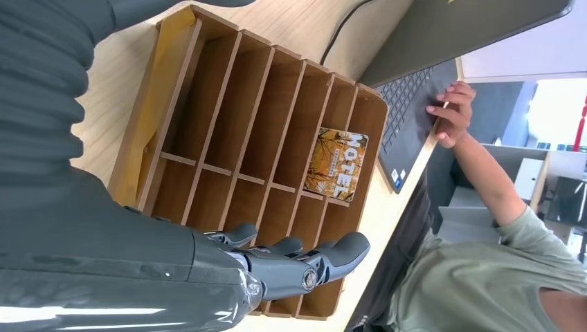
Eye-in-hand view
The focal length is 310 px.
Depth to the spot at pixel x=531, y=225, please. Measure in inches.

31.4 in.

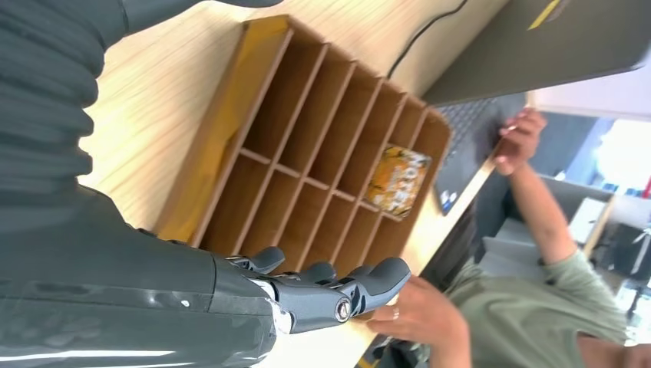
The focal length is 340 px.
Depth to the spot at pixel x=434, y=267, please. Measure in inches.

37.0 in.

